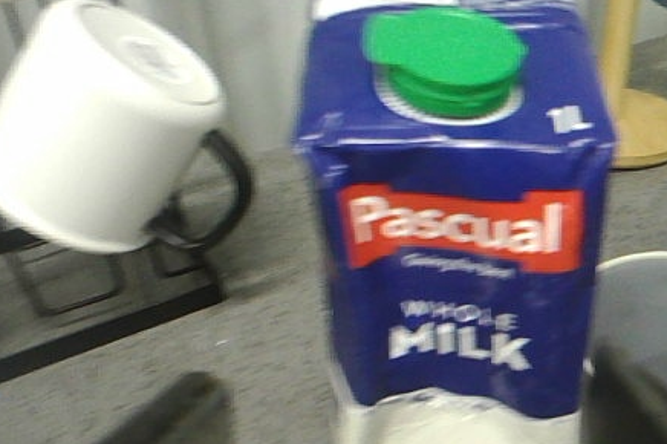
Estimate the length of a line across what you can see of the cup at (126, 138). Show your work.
Real size ≈ 11.1 cm
Endpoints: (62, 244), (184, 44)
Apparent size = √((184 − 62)² + (244 − 44)²) = 234 px
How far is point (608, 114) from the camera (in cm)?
16.5
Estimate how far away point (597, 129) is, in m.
0.160
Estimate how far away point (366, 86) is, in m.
0.174
